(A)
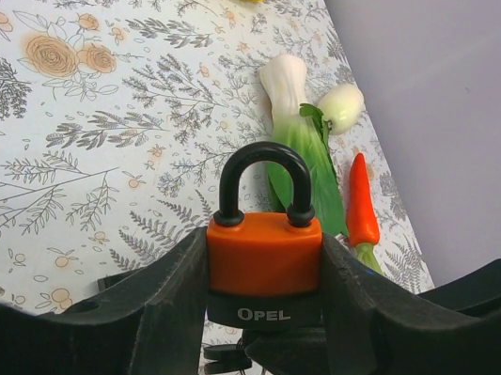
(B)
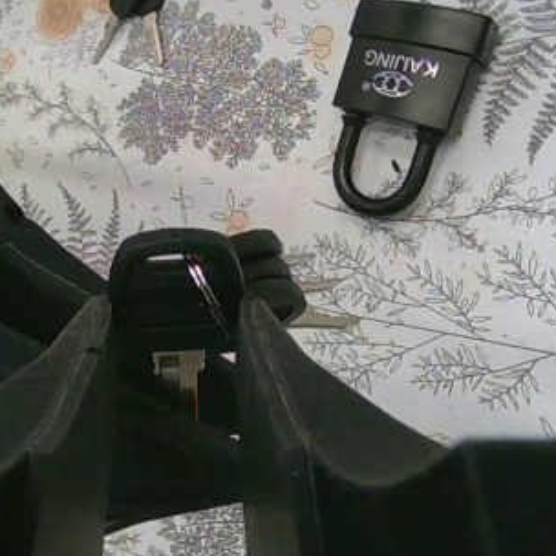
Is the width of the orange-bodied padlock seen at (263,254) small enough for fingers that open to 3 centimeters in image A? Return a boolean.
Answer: False
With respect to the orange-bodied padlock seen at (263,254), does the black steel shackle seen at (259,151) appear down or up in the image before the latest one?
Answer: up
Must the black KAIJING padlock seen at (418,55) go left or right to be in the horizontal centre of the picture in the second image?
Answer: left
